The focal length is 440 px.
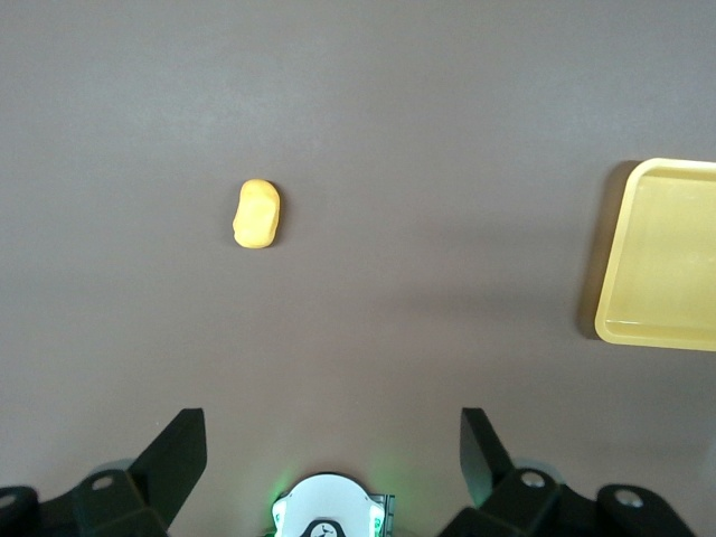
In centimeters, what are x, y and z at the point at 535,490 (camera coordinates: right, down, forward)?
(4.1, 5.1, 10.1)

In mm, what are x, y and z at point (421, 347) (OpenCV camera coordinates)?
(91, 112, 659)

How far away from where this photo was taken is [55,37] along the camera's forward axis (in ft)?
1.830

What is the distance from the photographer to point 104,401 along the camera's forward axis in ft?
2.278

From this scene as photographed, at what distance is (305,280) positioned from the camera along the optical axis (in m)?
0.636

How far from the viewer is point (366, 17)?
0.546 meters

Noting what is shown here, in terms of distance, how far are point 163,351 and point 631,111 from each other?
2.465ft

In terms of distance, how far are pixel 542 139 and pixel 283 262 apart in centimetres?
39.5

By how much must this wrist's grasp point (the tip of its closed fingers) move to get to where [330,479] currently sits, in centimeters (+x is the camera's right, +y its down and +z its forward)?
(-4.0, 27.0, 53.2)

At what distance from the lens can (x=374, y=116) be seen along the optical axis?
576 mm

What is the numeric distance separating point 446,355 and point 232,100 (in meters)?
0.475

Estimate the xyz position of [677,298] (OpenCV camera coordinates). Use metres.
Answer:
(0.468, 0.037, 0.637)

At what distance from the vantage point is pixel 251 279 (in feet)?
2.091

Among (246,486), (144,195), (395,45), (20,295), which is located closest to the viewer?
(395,45)

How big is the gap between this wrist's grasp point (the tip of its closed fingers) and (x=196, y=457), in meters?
0.049

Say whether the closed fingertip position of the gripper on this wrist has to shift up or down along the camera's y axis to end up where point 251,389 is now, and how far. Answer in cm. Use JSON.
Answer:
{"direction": "down", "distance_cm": 12.2}

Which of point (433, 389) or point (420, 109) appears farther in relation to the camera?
point (433, 389)

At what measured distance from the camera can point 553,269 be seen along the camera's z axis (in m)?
0.625

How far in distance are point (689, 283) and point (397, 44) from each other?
0.540m

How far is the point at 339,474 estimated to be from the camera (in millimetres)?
718

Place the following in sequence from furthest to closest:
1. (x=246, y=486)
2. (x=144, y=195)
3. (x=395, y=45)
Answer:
(x=246, y=486) > (x=144, y=195) > (x=395, y=45)

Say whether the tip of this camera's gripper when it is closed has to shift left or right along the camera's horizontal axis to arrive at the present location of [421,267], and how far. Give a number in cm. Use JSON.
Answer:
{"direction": "right", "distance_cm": 9.7}

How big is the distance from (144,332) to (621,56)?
77.0cm

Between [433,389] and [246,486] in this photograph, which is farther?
[246,486]

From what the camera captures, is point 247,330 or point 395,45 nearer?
point 395,45

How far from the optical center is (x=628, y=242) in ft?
2.016

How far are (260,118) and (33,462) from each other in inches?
27.18
